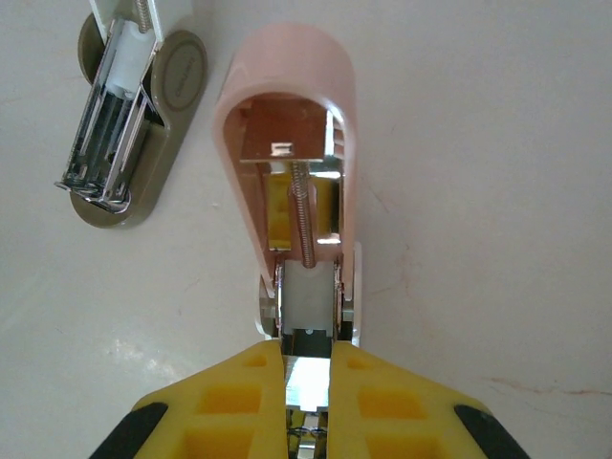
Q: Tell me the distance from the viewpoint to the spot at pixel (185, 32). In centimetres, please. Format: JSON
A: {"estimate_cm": 10.5}
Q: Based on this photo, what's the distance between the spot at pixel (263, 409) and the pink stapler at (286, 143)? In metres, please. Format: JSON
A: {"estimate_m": 0.043}
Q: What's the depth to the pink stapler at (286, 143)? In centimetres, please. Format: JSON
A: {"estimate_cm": 5.7}
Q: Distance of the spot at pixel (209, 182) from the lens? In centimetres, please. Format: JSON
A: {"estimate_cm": 12.3}
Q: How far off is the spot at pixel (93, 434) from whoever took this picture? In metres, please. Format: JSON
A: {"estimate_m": 0.125}
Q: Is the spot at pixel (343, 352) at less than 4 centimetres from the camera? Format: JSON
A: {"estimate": false}
